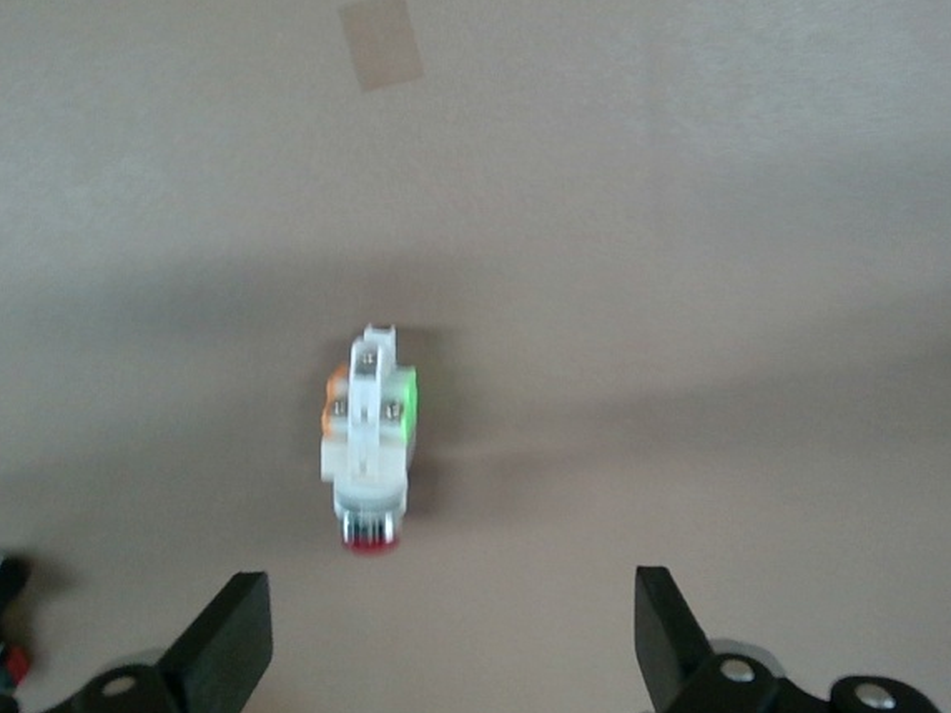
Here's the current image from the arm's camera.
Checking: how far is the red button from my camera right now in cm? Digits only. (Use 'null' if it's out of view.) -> 22.3
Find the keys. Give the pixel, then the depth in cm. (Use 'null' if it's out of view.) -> null
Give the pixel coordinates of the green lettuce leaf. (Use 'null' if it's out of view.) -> null
